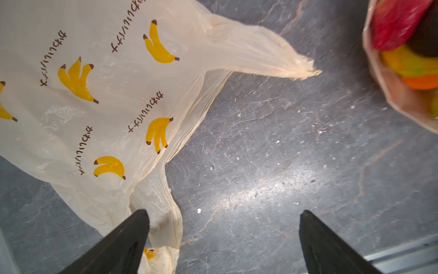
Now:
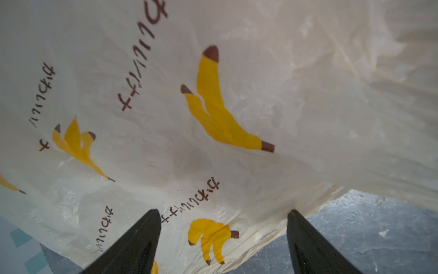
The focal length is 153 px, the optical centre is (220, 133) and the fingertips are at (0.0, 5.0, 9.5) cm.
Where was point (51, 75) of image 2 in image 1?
[63, 37]
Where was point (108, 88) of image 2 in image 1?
[106, 39]
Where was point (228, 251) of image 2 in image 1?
[168, 134]
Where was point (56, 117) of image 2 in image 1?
[63, 60]
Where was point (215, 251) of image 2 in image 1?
[162, 140]
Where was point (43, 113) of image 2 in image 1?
[53, 58]
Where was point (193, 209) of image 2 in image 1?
[149, 113]
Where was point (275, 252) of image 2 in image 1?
[196, 140]
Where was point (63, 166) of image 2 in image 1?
[57, 96]
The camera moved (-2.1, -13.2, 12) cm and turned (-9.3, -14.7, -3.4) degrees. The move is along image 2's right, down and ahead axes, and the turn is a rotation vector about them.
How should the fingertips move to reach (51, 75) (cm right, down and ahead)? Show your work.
In image 1: (63, 37)
Lens distortion: small
Corrected for the turn = (63, 37) rotated by (9.3, 14.7, 3.4) degrees = (122, 15)
Disparity in x = 122 - 51 = 71 px
Pixels from centre = 122 - 220 = -98 px
Depth = (focal length * move right - pixels from centre * move ahead) / disparity = (153 * (-2.1) - (-98) * 12) / 71 = (-321.3 - (-1176)) / 71 = 854.7 / 71 = 12.0 cm
Right of the camera: about -13.3 cm
Down from the camera: about -4.3 cm
From the fingertips = (right, down, depth) - fingertips = (-13.3, -4.3, 12.0) - (0.0, 5.0, 9.5) = (-13.3, -9.3, 2.5) cm
Between the fingers? no
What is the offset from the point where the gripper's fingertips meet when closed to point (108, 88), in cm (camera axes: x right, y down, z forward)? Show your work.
In image 1: (106, 39)
Lens distortion: small, but non-square pixels can throw off triangulation
Estimated depth: about 10.8 cm
Right of the camera: about -7.9 cm
Down from the camera: about -3.0 cm
From the fingertips = (right, down, depth) - fingertips = (-7.9, -3.0, 10.8) - (0.0, 5.0, 9.5) = (-7.9, -8.0, 1.3) cm
Between the fingers? no
